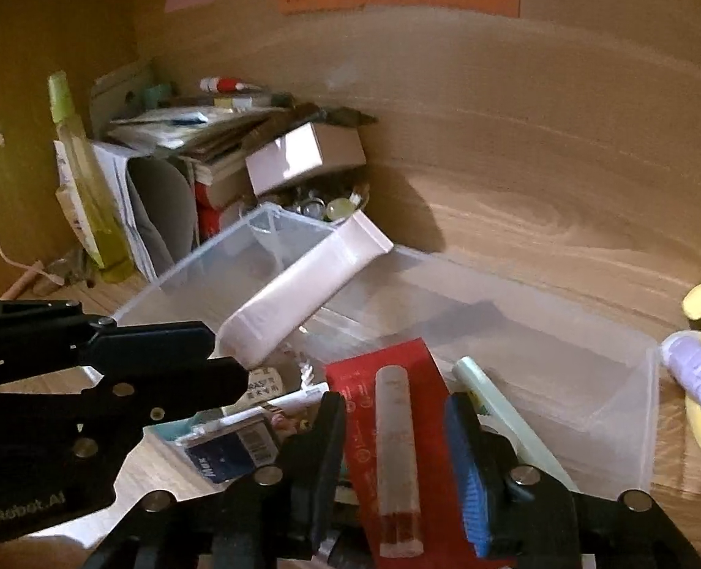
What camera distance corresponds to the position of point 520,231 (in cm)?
28.3

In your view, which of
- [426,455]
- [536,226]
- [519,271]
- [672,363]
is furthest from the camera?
[519,271]

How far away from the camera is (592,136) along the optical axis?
210mm

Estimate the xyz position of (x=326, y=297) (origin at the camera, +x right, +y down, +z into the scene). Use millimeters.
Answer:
(-14, 7, 210)

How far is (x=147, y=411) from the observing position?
10.0 cm

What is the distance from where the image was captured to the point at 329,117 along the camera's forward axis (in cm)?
27.2

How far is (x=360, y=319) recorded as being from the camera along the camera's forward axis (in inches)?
10.36

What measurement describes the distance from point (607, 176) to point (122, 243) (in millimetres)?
431

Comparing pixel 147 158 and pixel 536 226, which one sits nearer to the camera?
pixel 147 158

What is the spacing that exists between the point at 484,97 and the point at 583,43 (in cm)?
8.6

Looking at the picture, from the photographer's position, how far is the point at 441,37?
228 mm

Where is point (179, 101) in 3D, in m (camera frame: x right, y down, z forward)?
(-0.177, -0.186, 0.325)

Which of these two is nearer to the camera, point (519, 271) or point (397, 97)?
point (397, 97)

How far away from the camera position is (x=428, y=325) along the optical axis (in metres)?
0.229

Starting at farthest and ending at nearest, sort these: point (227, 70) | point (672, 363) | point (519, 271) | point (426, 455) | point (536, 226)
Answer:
point (227, 70)
point (519, 271)
point (536, 226)
point (672, 363)
point (426, 455)

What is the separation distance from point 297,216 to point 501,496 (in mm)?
211

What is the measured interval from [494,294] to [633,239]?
0.497 ft

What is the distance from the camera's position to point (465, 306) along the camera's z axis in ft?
0.665

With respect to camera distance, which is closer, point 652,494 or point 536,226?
point 652,494

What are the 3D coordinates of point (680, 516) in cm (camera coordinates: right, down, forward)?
(18.9, 13.4, 12.4)

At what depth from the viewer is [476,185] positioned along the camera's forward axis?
0.283m

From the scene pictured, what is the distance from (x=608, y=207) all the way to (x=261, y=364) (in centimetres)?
26.7

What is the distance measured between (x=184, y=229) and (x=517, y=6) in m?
0.311
